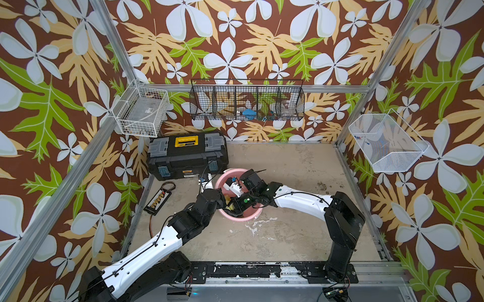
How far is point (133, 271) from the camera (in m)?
0.432
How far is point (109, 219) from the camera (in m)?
0.736
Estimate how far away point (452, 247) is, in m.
0.578
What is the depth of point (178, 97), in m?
1.011
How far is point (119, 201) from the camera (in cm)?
83.4
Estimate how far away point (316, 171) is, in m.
1.086
